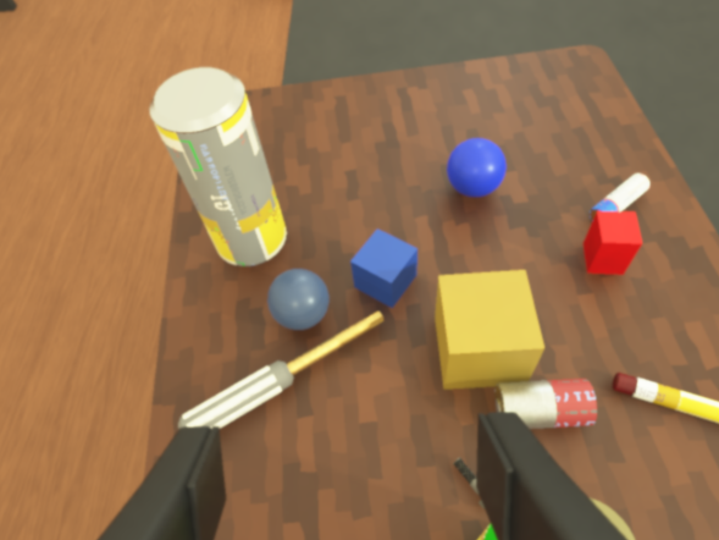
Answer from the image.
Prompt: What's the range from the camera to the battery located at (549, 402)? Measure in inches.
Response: Approximately 11.6 in.

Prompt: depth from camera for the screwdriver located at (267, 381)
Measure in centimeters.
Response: Looks like 32.3 cm.

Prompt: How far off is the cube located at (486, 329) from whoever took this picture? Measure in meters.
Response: Looks like 0.296 m.

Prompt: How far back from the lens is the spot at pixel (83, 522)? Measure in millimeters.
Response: Looks like 901 mm.

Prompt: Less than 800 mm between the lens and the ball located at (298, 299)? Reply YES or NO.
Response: YES

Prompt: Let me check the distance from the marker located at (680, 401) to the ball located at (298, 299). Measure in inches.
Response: 9.0 in

